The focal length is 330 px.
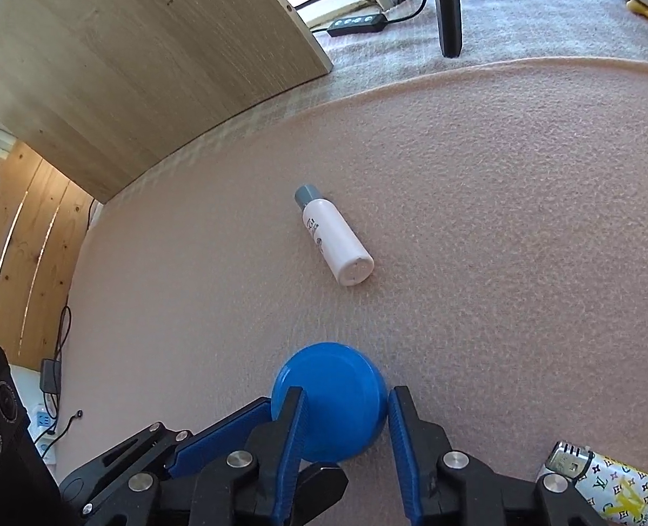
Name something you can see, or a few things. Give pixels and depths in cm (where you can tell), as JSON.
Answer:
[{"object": "blue disc", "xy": [329, 400], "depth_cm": 11.9}, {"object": "white bottle", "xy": [337, 238], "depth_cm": 16.5}, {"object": "monogram-patterned lighter", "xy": [632, 498]}]

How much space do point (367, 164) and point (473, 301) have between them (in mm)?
108

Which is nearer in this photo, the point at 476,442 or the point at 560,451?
the point at 560,451

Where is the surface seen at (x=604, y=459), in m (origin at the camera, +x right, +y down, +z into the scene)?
(0.104, 0.068, 0.074)

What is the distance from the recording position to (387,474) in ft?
0.41

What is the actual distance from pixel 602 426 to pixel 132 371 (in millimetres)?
367

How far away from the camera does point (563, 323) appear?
110mm

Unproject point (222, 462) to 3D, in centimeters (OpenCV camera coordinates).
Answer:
(-2.7, 5.0, 7.2)

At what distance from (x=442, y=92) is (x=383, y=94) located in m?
0.04

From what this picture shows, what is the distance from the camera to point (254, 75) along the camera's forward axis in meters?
0.29

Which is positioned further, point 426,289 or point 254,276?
point 254,276

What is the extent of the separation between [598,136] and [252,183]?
24.3 centimetres

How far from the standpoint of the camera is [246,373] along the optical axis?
0.19m

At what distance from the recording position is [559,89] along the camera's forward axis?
14.4 cm

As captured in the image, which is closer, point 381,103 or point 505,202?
point 505,202

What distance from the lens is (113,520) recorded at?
4.6cm

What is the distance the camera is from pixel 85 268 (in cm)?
51.7

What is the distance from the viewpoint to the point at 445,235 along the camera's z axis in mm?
155
